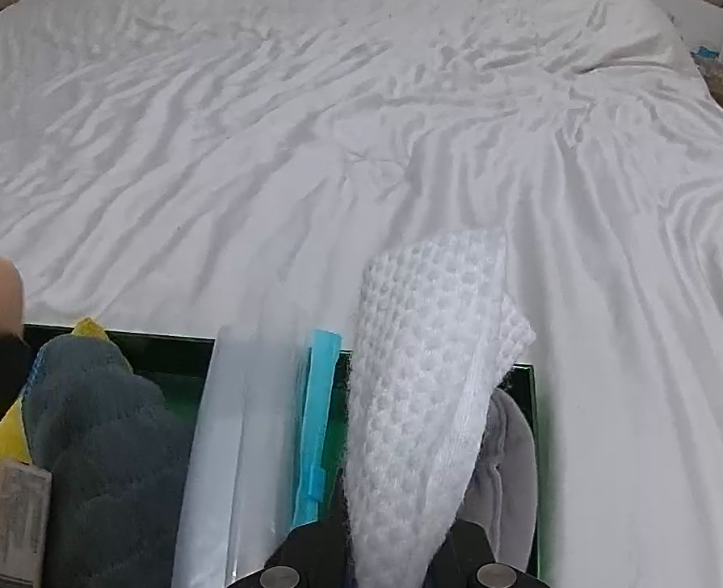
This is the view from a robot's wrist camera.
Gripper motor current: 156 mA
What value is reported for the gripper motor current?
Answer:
The reported gripper motor current is 156 mA.
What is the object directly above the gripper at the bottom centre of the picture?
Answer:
A white textured cloth
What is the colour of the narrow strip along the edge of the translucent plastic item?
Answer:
The strip is bright blue.
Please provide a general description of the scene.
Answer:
The photo shows a wide, wrinkled white sheet with an open container holding several items at the bottom of the view. A black gripper at the lower edge appears to be holding a piece of textured fabric above the container. Soft fabric items and a translucent plastic item are also visible inside it.
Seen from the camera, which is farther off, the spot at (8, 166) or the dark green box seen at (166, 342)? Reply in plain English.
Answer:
Ranking the spot at (8, 166) and the dark green box seen at (166, 342) by depth, the farther comes out as the spot at (8, 166).
